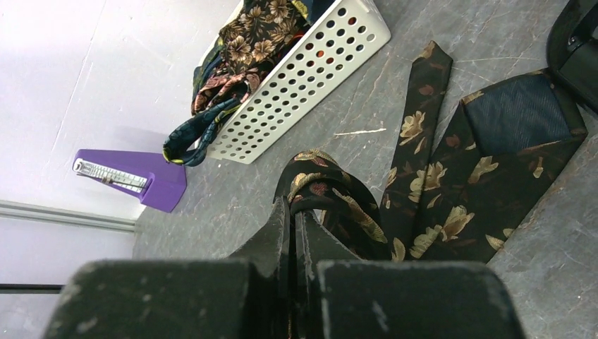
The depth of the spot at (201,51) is 568 mm.
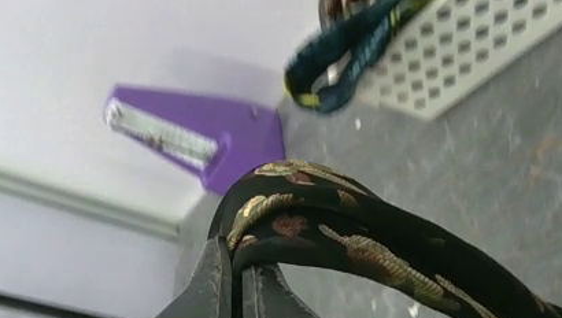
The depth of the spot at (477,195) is 390 mm.
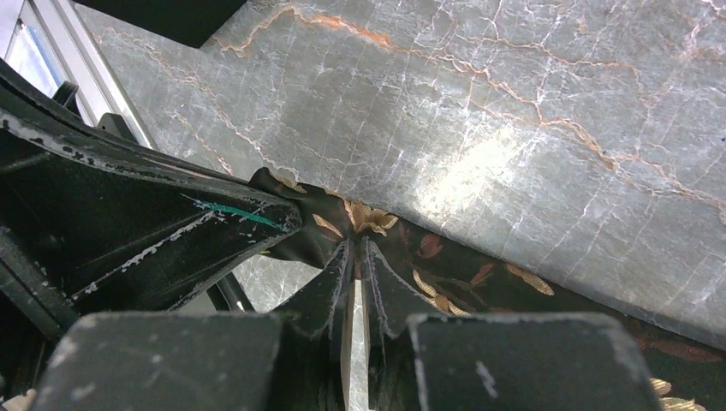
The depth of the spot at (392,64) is 181 mm.
